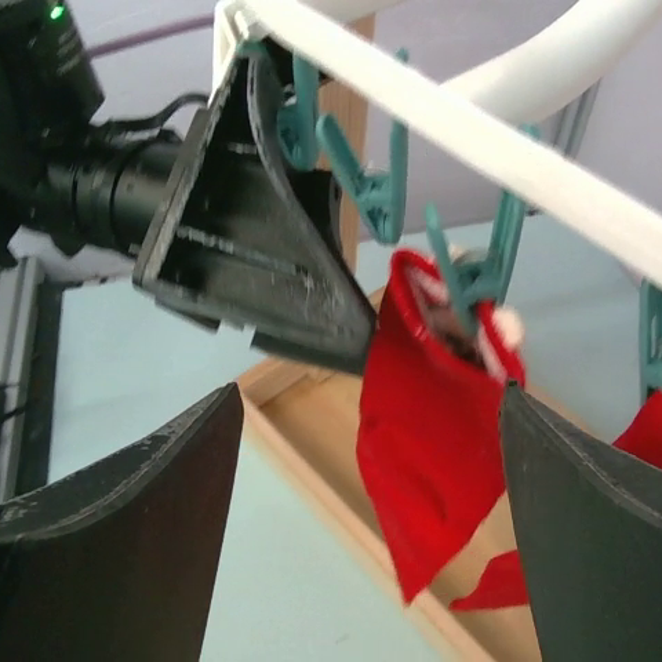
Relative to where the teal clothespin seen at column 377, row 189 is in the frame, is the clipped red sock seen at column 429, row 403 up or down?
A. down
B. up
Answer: A. down
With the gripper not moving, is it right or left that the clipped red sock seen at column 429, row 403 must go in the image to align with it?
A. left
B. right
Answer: A. left
